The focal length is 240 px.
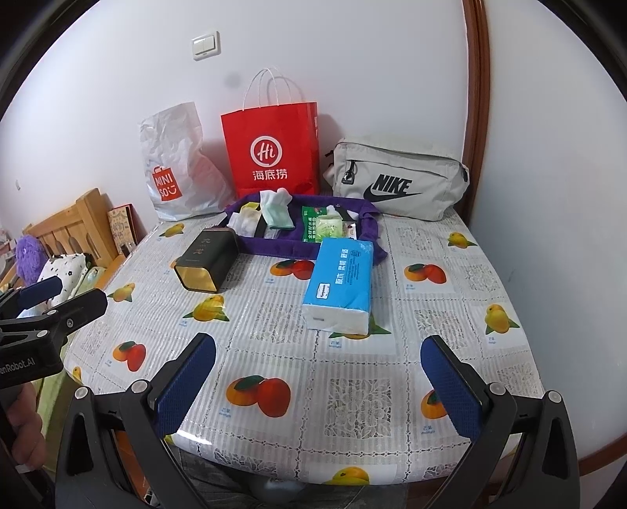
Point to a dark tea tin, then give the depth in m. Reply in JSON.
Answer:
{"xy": [208, 260], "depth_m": 0.377}

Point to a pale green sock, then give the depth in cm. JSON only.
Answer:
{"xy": [276, 210], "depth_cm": 51.6}

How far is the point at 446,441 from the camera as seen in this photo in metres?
0.198

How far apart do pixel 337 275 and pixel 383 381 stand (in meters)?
0.159

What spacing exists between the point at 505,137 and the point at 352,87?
44.9 cm

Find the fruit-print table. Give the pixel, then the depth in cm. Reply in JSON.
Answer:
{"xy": [353, 364], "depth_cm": 29.3}

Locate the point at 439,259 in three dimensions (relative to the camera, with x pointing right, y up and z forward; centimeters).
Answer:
(24.6, 1.5, 44.8)

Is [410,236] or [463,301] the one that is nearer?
[463,301]

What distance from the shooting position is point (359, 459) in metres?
0.198

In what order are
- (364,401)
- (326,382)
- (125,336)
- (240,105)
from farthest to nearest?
(240,105) > (125,336) > (326,382) > (364,401)

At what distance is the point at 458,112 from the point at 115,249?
1.454 meters

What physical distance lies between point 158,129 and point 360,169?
52.0cm

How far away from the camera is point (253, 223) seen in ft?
1.717

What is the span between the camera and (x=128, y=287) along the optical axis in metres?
0.418

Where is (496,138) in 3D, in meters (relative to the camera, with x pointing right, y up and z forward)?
(0.509, 0.367, 0.478)

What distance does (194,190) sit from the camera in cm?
55.0

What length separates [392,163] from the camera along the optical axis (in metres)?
0.532

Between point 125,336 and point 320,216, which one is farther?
point 320,216

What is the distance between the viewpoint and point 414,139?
0.622 meters

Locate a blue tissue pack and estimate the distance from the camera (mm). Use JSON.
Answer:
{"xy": [341, 284], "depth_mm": 326}

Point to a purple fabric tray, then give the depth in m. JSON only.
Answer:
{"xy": [274, 249], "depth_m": 0.463}

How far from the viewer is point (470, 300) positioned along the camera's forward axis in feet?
1.178
